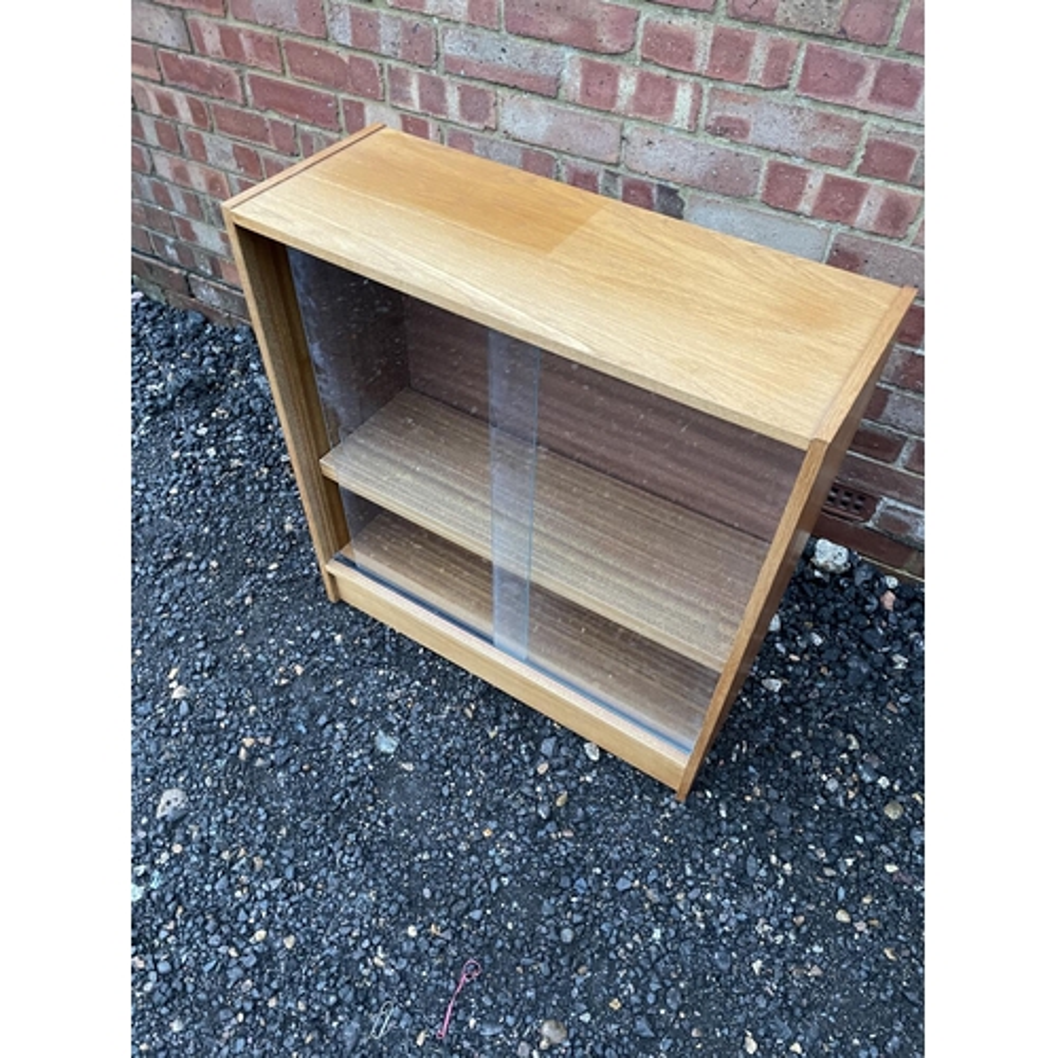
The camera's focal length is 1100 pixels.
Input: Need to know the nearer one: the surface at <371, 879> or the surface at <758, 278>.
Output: surface at <758, 278>
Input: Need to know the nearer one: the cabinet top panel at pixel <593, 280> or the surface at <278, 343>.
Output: cabinet top panel at pixel <593, 280>
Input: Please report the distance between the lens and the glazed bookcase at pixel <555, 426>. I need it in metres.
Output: 1.38
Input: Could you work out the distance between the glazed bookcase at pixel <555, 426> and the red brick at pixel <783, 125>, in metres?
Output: 0.47
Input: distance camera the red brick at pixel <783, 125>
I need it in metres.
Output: 1.38
